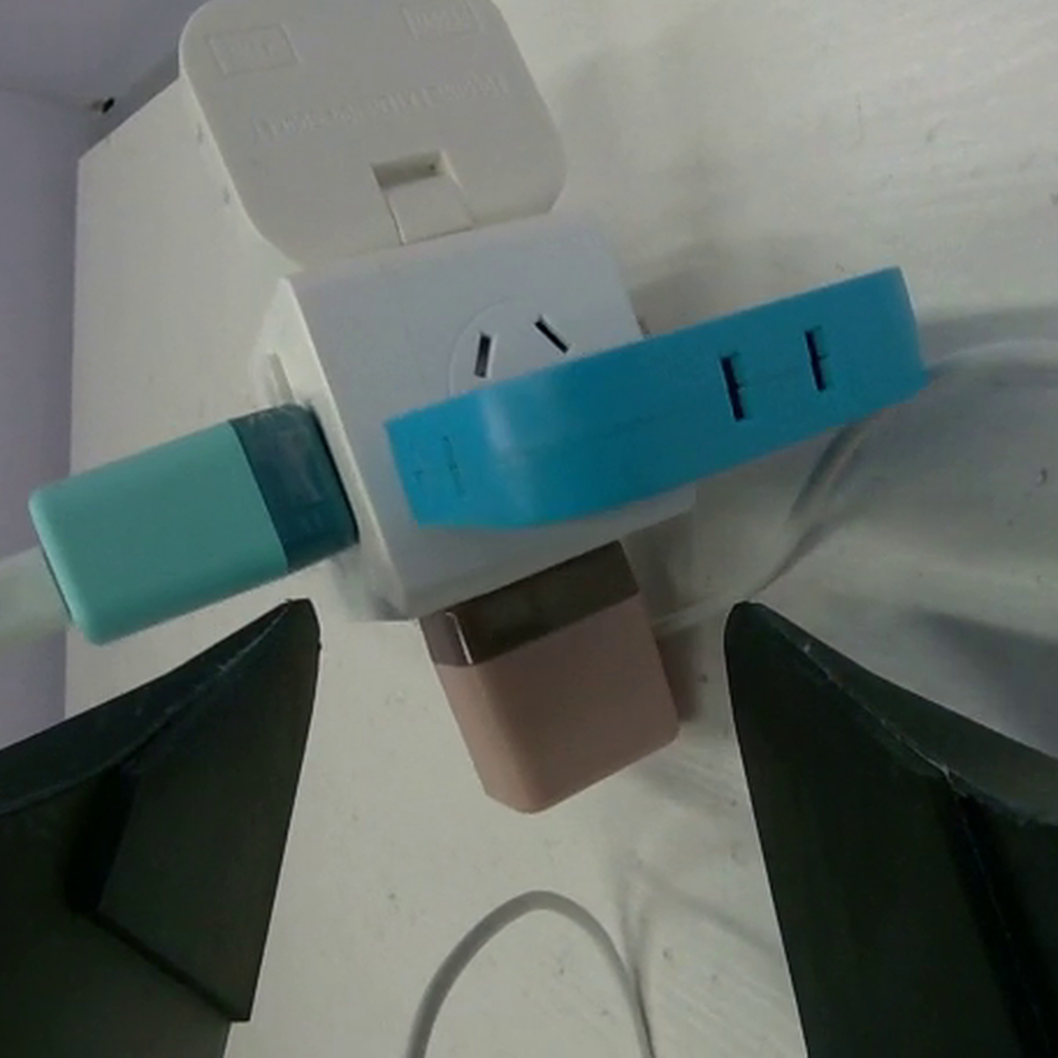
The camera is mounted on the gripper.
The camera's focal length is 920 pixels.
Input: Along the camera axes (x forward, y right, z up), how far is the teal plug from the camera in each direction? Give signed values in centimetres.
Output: (14.0, -5.7, -0.3)
